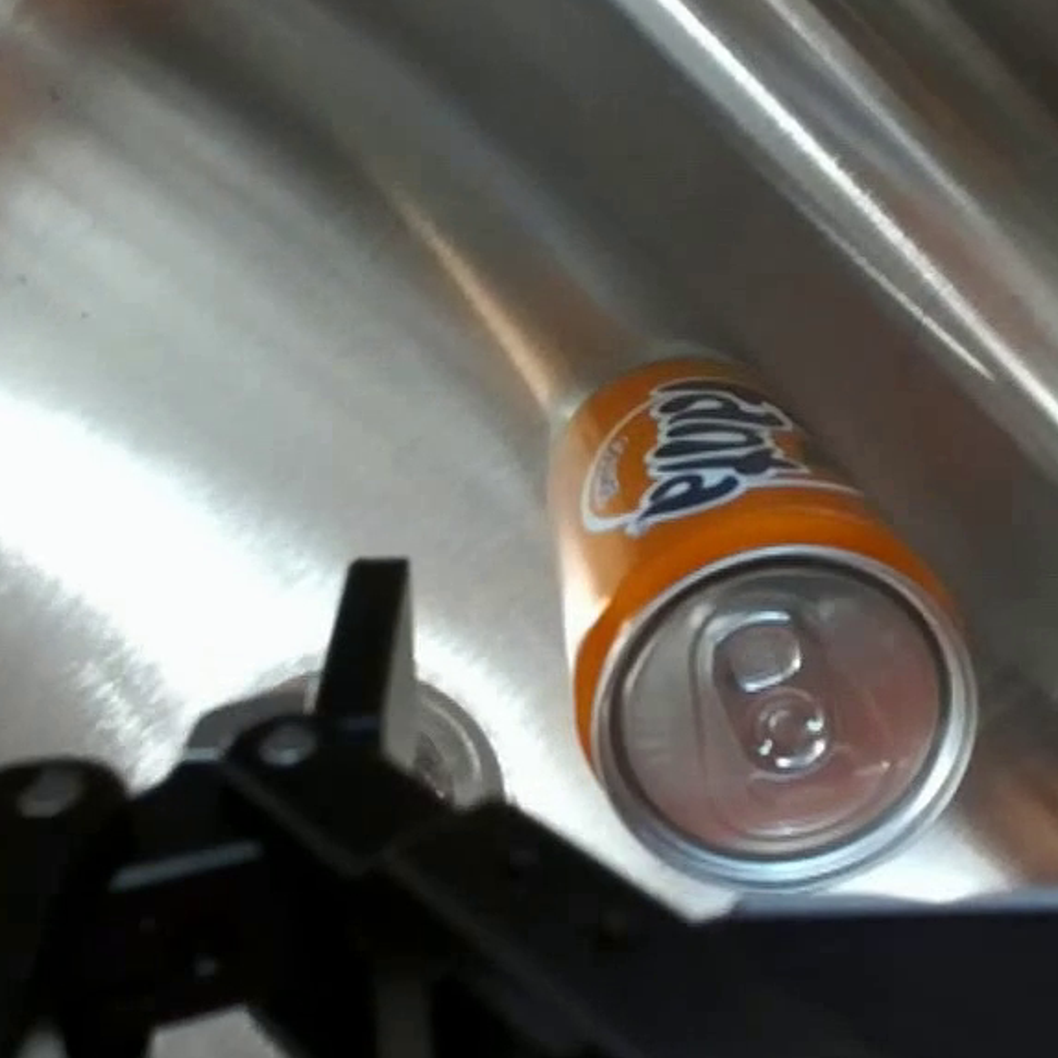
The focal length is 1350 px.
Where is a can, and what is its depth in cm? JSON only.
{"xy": [776, 689], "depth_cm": 17.9}
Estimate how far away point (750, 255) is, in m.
0.261
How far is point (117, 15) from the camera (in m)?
0.241
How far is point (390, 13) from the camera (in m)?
0.245
